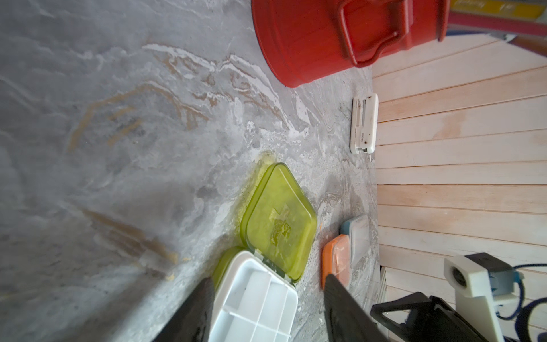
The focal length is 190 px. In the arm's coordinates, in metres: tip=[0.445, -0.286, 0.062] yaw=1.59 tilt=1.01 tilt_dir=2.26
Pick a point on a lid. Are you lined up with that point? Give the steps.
Lid: at (278, 228)
Going straight down, the gripper lands at: (227, 268)
Offset right in the image ≈ 0.065 m
Offset up in the image ≈ 0.012 m
Image right, in the arm's axes = (cos(yaw), sin(yaw)) = (cos(1.59), sin(1.59)) = (-0.019, 1.000)
Image up, in the arm's axes = (-sin(yaw), cos(yaw)) = (-1.000, -0.019)
Move = offset right × image right + offset up × image up = 0.065 × (-0.019, 1.000) + 0.012 × (-1.000, -0.019) = (-0.013, 0.065) m
Goal = tip + move = (0.445, -0.286) + (-0.013, 0.065) = (0.432, -0.221) m
Distance to move = √((-0.013)² + 0.065²) = 0.066 m
Lined up (within 0.02 m)? 0.066 ≥ 0.02, so no
